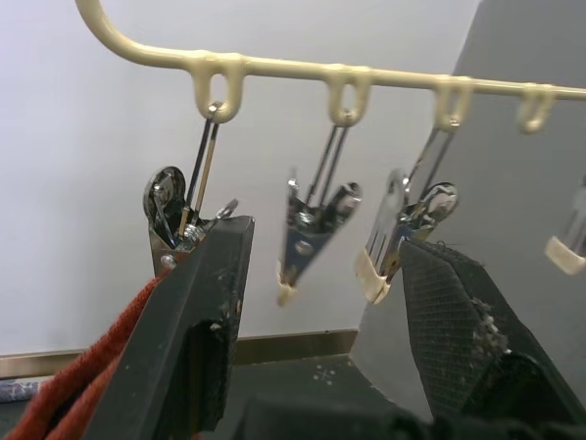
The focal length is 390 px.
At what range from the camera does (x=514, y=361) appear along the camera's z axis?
0.201 ft

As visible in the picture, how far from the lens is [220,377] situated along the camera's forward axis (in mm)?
68

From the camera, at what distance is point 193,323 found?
6.2 cm

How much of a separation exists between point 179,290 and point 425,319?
0.172 feet

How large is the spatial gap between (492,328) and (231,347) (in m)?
0.045

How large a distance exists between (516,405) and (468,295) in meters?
0.019

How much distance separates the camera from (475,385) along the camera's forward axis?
0.066 meters

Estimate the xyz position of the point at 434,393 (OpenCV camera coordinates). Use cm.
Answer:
(2.8, 3.5, 7.7)

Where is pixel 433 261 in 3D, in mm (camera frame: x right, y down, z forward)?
(32, 9, 86)

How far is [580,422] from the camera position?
0.055 metres

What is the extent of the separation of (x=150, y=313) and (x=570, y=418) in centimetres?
6.7

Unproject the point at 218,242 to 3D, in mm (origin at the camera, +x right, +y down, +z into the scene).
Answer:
(-16, 5, 81)

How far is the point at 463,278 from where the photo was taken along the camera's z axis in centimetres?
7.7

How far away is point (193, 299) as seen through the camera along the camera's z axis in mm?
67

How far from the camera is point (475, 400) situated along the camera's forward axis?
0.065 metres

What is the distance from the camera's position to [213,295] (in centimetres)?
6.7
